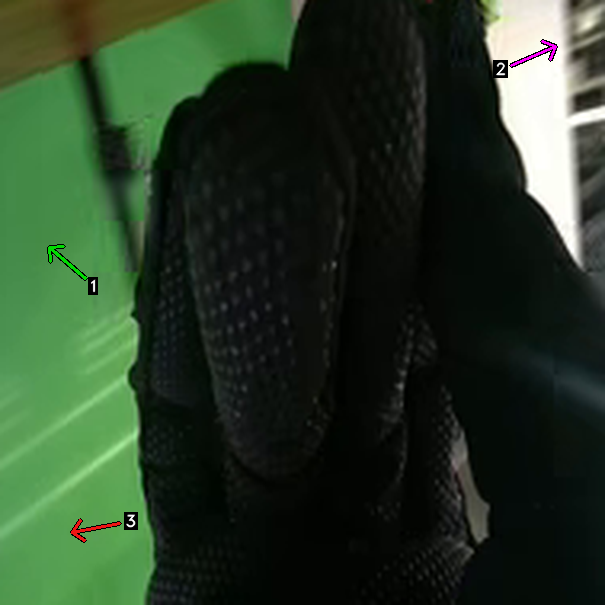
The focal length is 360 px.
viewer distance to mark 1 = 40.7 inches
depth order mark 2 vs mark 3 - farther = mark 2
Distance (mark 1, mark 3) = 19.9 inches
